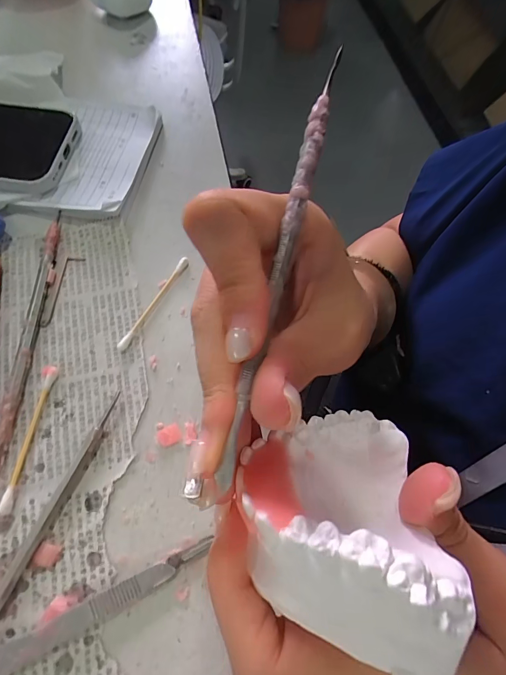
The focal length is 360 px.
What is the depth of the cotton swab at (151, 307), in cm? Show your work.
Edge pixels: (187, 258), (119, 351)
Physical span across the view ≈ 7.1 cm
Span in pixels = sqrt((187 - 119)^2 + (351 - 258)^2) = 115 px
Depth = focal length * physical span / span in pixels = 360 * 7.1 / 115 = 22.2 cm
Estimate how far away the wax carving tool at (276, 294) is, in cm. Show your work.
Edge pixels: (337, 51), (219, 497)
Physical span across the view ≈ 14.4 cm
Span in pixels = sqrt((337 - 219)^2 + (497 - 51)^2) = 461 px
Depth = focal length * physical span / span in pixels = 360 * 14.4 / 461 = 11.2 cm
